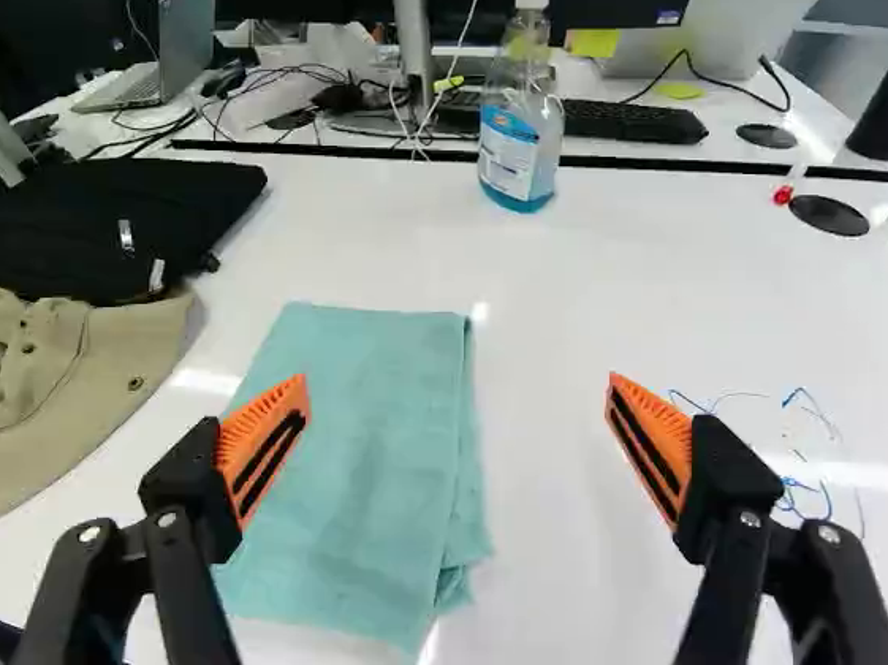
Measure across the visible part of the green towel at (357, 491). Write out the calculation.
Physical size ≈ 22.1 cm
Opposite edges: (347, 632), (372, 312)
Size in pixels = √((372 - 347)² + (632 - 312)²) = 321 px
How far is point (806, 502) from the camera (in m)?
0.247
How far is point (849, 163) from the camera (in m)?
0.548
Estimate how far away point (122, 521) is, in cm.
24.4
